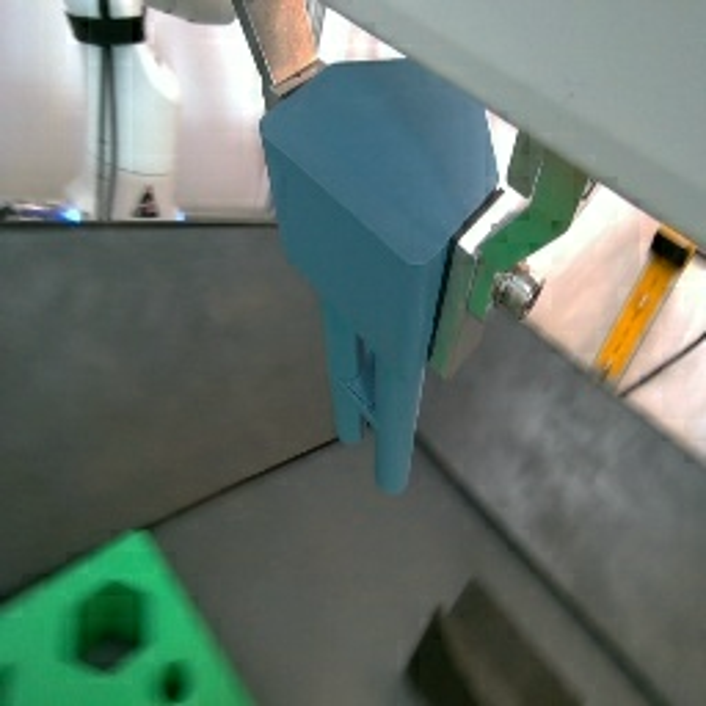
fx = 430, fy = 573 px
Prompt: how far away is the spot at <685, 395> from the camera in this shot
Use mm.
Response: 590 mm

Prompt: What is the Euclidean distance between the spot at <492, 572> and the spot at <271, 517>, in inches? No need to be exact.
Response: 10 in

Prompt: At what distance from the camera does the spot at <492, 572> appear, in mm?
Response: 501 mm

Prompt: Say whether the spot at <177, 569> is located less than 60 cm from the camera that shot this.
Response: yes

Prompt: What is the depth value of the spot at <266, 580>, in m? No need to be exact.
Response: 0.40 m

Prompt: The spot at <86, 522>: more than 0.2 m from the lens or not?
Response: yes

